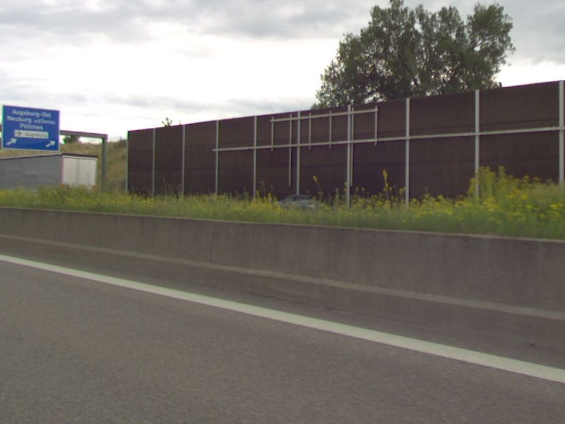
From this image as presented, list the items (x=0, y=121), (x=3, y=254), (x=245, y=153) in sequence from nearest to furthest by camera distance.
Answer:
(x=3, y=254) < (x=245, y=153) < (x=0, y=121)

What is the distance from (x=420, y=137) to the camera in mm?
36932

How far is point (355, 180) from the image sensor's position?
41067 mm

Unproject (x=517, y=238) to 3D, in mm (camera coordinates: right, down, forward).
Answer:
(2161, 244, 5457)

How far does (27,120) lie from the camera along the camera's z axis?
65400 mm

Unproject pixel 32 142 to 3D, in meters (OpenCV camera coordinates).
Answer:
(-25.28, -7.00, 65.76)

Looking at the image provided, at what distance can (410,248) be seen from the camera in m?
6.37

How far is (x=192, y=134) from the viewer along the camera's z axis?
181 feet

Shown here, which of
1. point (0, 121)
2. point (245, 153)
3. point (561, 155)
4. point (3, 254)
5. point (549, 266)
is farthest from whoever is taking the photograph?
point (0, 121)

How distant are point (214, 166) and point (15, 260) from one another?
40496 mm

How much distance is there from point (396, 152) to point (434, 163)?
2.96m

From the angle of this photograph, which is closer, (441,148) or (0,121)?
(441,148)

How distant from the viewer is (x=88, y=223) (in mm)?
11800

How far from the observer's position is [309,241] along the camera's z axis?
7473 mm

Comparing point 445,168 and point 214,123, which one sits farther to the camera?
point 214,123

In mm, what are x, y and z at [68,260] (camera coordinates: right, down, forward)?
(-3936, 847, 12069)

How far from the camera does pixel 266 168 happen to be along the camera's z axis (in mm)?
47756

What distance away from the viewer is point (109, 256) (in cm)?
1099

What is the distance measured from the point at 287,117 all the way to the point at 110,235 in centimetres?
3574

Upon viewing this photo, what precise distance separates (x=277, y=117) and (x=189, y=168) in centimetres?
1223

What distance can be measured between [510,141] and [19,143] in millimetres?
50741

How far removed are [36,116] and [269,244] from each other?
6384 centimetres

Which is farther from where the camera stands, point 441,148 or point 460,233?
point 441,148
